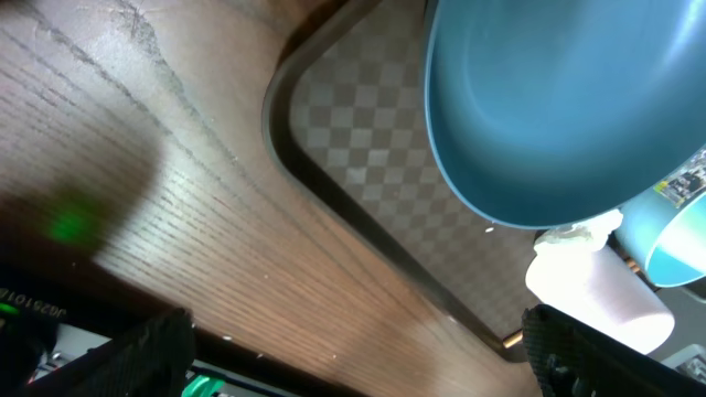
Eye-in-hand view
**If the robot's rightward approach in the camera view was meant to end in line with the light-blue cup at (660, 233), which error did it make, overshot or stopped short?**
stopped short

**Seen from the wrist camera, if the light-blue cup were carried over to a box held by the gripper, which way would the light-blue cup move, left or right?**
left

**If we cropped this photo down to only its right half, would the part of the wider light-blue dish at (565, 81) still be in it?**
yes

